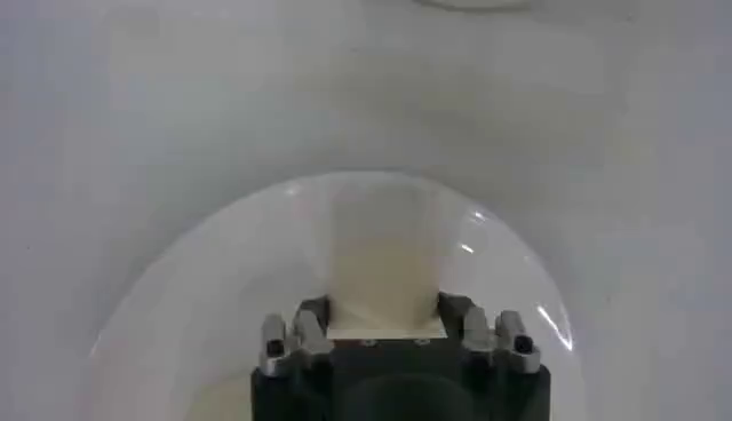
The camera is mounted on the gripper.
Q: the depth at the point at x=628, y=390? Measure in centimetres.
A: 28.9
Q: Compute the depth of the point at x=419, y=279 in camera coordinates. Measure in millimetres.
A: 197
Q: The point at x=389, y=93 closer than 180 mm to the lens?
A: no
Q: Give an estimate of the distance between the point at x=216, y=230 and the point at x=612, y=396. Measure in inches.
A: 12.4
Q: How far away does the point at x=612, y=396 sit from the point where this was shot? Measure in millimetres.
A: 286
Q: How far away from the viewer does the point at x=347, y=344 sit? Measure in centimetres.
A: 13.3
